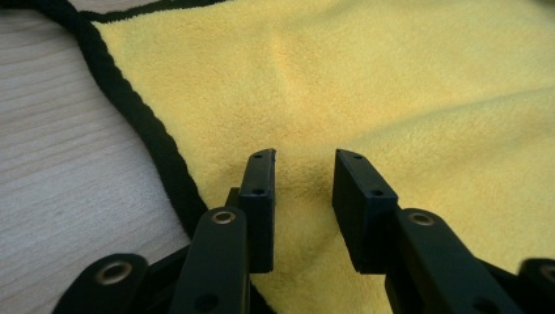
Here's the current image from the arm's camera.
The estimated distance from the surface at column 465, row 33 to the surface at column 262, row 229 is 0.22 m.
The surface at column 292, row 22 is farther from the camera than the surface at column 219, row 107 by 0.05 m.
In the real scene, the surface at column 292, row 22 and the surface at column 46, row 284 are separated by 0.16 m, point to point.
Comparing how far the surface at column 168, row 228 and the surface at column 411, row 64 are from the camera, the farther is the surface at column 411, row 64.
The camera is separated from the surface at column 465, row 33 by 0.20 m.
The estimated depth of the surface at column 262, row 229 from the camera is 0.08 m.
From the viewpoint of this photo, the surface at column 46, row 284 is 0.09 m away.
distance from the surface at column 411, row 64 to the surface at column 219, row 107 is roughly 0.13 m
